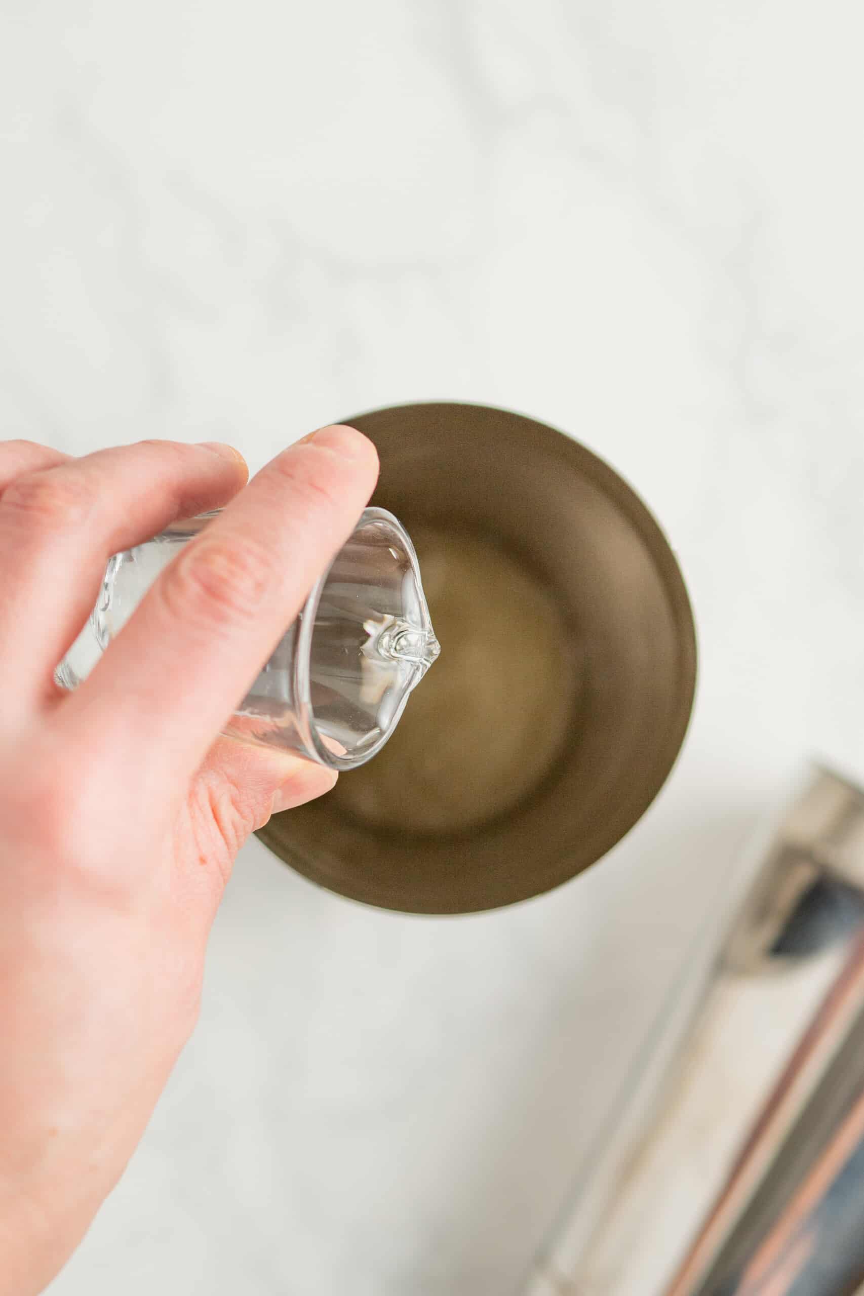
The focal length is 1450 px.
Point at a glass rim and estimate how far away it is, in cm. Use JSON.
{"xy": [306, 656], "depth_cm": 21.7}
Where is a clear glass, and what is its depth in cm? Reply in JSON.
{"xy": [315, 651], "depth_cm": 26.1}
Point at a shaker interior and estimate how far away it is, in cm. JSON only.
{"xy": [607, 664], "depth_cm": 27.4}
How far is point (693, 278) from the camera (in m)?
0.339
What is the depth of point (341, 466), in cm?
21.3
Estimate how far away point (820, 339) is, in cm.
34.3
